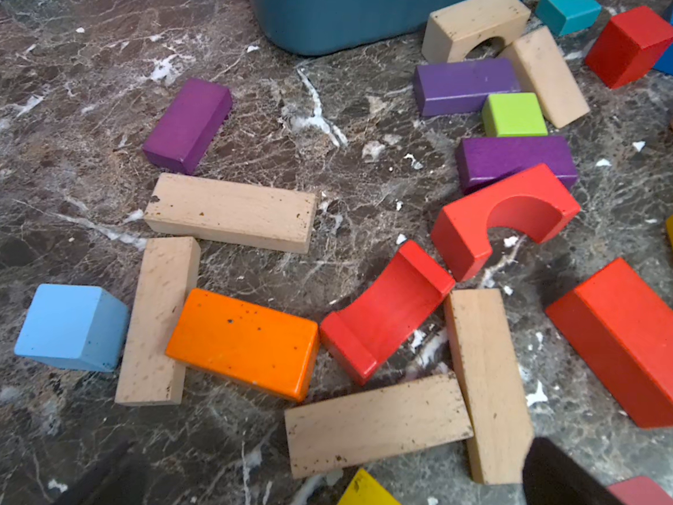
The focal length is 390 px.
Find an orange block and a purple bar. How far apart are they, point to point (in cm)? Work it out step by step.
Orange block: pixel (232, 337), depth ≈ 16.2 cm
Purple bar: pixel (175, 147), depth ≈ 22.6 cm
Difference across the image ≈ 10.1 cm
Depth difference = 22.6 - 16.2 = 6.4 cm
Distance = √(difference across the image² + depth difference²) = √(10.1² + 6.4²) = 12.0 cm
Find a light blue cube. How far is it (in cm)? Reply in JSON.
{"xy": [75, 325], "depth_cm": 16.5}
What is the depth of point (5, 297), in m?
0.203
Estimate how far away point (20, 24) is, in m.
0.300
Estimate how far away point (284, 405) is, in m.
0.177
